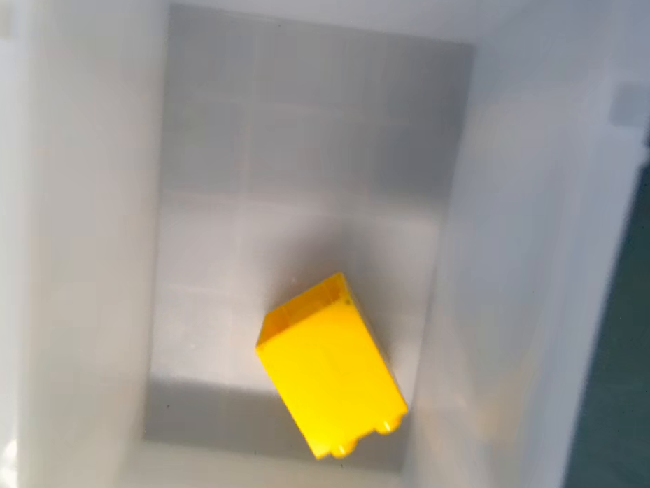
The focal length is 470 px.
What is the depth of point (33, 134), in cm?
8.9
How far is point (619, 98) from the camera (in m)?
0.087
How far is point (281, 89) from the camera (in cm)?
15.7
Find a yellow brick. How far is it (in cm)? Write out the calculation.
Location: (318, 353)
Endpoints: (280, 396), (377, 346)
Size in the image = sqrt((377 - 280)^2 + (396 - 346)^2) = 109 px
True size ≈ 3.2 cm
Distance = focal length * true size / size in the image = 470 * 3.2 / 109 = 13.8 cm
